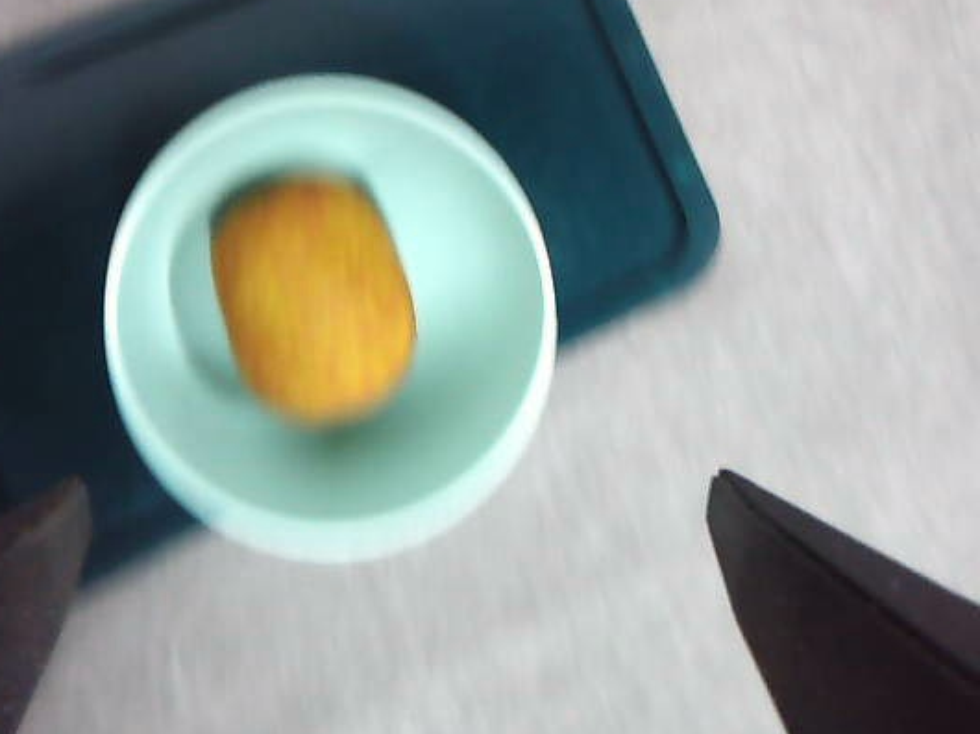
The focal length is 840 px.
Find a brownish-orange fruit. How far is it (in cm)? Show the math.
Position in the image: (311, 296)
Opposite edges: (282, 179), (349, 418)
Apparent size = √((349 − 282)² + (418 − 179)²) = 248 px
Real size ≈ 7.4 cm
Depth = focal length × real size / apparent size = 840 × 7.4 / 248 = 25.1 cm
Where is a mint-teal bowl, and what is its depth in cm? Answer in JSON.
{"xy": [354, 507], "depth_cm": 23.9}
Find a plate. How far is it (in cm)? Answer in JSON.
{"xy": [537, 74], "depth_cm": 29.8}
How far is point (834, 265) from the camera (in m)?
0.31
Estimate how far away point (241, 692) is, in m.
0.28
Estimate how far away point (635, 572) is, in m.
0.30
